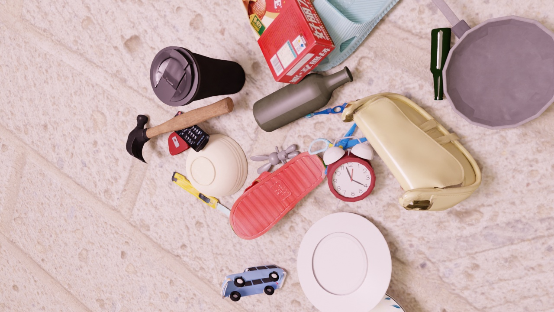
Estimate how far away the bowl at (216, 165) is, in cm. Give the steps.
Edge pixels: (217, 133), (217, 197)
Actual size across the line of sight ≈ 14.7 cm
Size in pixels = 197 − 133 = 64 px
Focal length ≈ 400 px
Depth = focal length × actual size ÷ size in pixels = 400 × 14.7 ÷ 64 = 91.9 cm
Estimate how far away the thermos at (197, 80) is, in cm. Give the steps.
Edge pixels: (151, 64), (241, 89)
Actual size across the line of sight ≈ 18.7 cm
Size in pixels = √((241 − 151)² + (89 − 64)²) = 93 px
Depth = focal length × actual size ÷ size in pixels = 400 × 18.7 ÷ 93 = 80.4 cm
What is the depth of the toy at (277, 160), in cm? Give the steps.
Edge pixels: (257, 171), (300, 152)
Actual size across the line of sight ≈ 10.3 cm
Size in pixels = √((300 − 257)² + (171 − 152)²) = 47 px
Depth = focal length × actual size ÷ size in pixels = 400 × 10.3 ÷ 47 = 87.7 cm
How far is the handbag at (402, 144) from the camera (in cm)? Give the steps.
Edge pixels: (373, 94), (452, 207)
Actual size across the line of sight ≈ 23.5 cm
Size in pixels = √((452 − 373)² + (207 − 94)²) = 138 px
Depth = focal length × actual size ÷ size in pixels = 400 × 23.5 ÷ 138 = 68.1 cm
